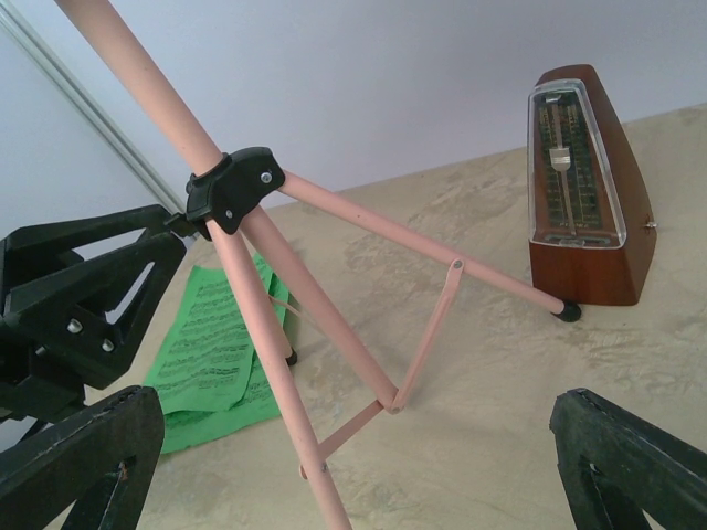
<question>Once the photo is flipped top to bottom, which side of the frame holds the metronome, right or left?</question>
<answer>right</answer>
<question>If the metronome were knocked straight sideways toward the farther of the photo's left and right edges, which edge would it head for, right or left?</question>
<answer>left</answer>
